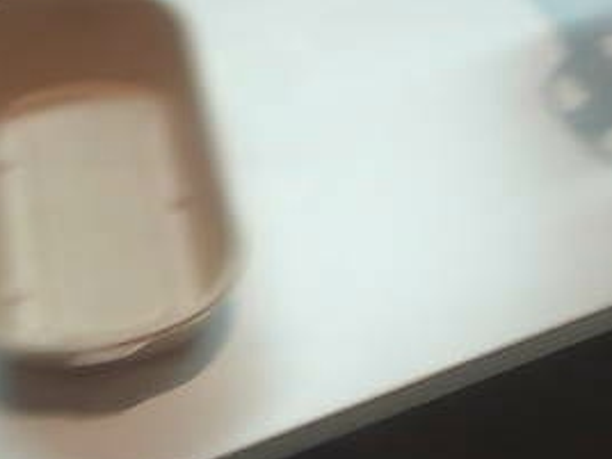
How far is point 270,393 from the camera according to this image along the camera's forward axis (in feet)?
1.31

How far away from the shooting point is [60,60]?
0.48 metres

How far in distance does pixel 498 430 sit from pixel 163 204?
2.689ft

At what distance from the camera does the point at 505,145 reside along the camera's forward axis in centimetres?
47.7

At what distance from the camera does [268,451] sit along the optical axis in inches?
15.71

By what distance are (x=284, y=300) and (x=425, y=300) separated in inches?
2.31

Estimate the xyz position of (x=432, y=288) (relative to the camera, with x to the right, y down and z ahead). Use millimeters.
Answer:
(53, 25, 430)

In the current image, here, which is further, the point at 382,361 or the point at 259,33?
the point at 259,33

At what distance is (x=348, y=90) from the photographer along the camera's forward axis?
0.50 m

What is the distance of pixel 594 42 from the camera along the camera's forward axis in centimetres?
51.8

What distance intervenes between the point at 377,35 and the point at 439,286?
0.496 ft

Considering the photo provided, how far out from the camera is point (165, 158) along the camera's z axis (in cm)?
46.9

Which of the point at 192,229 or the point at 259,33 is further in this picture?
the point at 259,33

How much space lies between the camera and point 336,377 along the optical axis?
405 millimetres

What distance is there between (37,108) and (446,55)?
19.6cm

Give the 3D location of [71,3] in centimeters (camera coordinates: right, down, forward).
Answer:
(-10.3, -10.0, 46.8)

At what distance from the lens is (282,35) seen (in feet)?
1.70

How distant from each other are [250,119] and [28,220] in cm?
11.0

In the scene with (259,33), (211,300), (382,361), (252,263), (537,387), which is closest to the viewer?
(211,300)

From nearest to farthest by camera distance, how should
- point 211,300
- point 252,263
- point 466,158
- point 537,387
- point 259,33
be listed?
point 211,300, point 252,263, point 466,158, point 259,33, point 537,387

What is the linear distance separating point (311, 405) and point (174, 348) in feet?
0.20

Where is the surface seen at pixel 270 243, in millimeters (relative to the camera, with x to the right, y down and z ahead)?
(-15, 6, 443)

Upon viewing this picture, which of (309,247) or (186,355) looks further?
(309,247)
